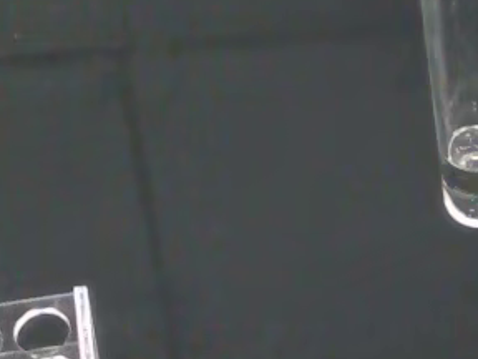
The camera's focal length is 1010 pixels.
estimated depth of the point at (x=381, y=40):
59.9 cm
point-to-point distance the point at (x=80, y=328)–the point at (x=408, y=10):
29.0 cm
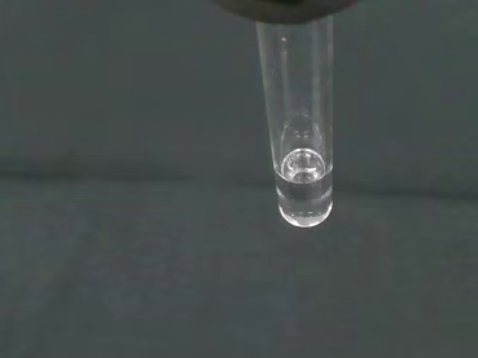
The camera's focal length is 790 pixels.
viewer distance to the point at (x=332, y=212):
55.3 cm
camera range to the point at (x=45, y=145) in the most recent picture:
63.2 cm
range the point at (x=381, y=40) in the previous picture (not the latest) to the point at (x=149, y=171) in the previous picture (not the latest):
16.8 cm
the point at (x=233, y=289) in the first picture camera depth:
48.0 cm
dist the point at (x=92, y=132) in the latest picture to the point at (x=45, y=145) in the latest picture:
3.9 cm
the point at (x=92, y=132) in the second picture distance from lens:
63.7 cm
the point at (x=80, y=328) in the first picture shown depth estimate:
46.1 cm
